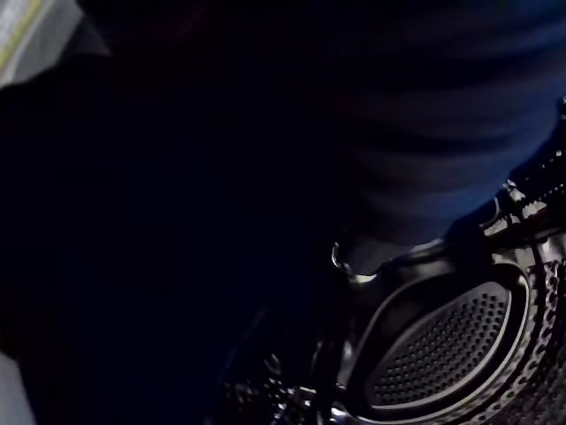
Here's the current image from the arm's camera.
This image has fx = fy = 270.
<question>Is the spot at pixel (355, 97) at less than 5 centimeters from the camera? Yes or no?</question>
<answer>No</answer>
